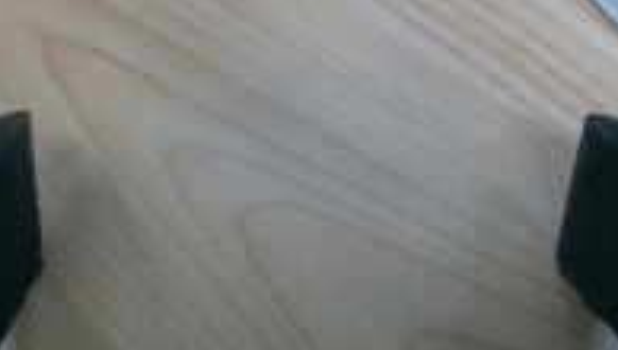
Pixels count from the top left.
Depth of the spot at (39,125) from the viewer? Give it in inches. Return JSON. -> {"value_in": 4.2}
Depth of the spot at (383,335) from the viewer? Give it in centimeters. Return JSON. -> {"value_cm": 10.0}
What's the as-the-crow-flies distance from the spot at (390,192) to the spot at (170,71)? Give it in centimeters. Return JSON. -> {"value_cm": 4.1}
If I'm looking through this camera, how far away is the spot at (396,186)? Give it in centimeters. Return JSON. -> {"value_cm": 11.0}
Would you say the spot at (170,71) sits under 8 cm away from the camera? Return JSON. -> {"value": false}
